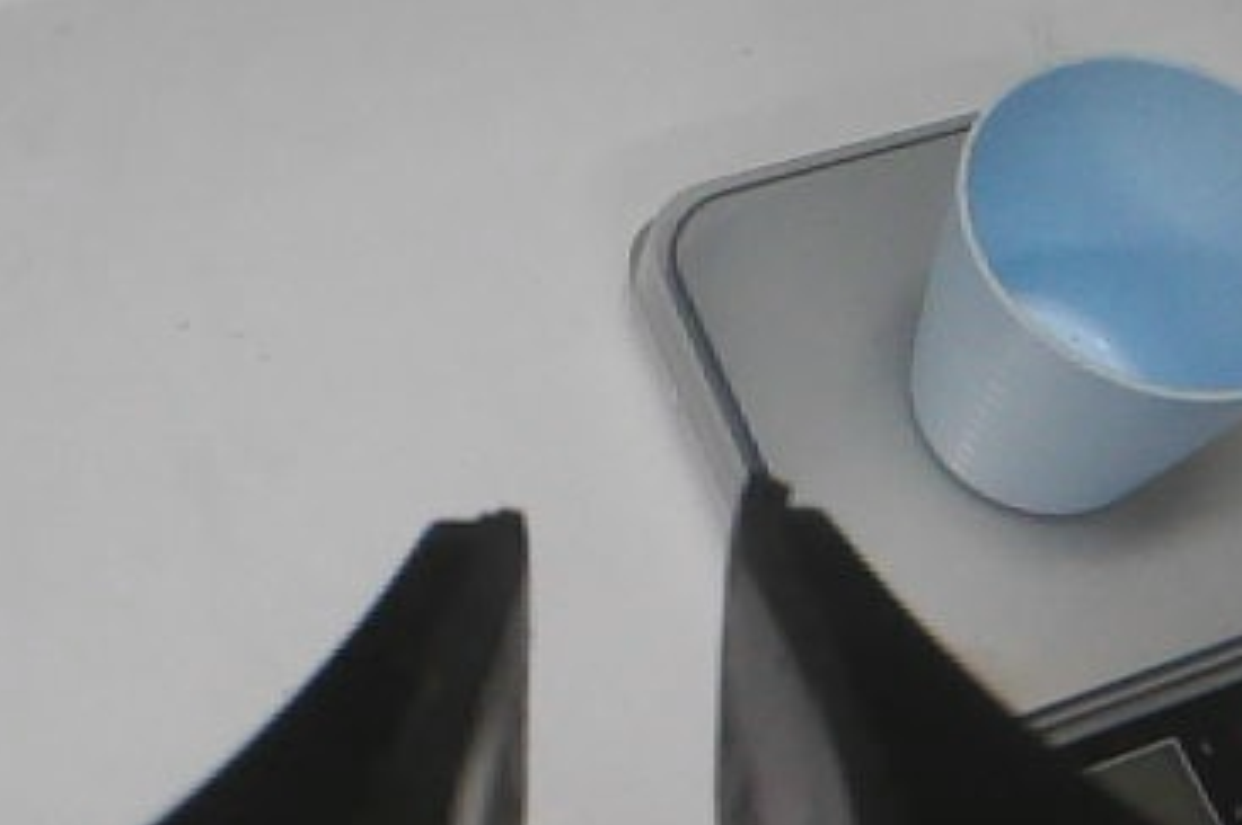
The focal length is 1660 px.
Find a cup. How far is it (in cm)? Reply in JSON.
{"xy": [1152, 251], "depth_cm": 34.3}
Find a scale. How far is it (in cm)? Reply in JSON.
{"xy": [1226, 640], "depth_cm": 35.5}
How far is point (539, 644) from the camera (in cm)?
37.7
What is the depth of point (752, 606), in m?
0.107
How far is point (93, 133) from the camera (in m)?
0.436
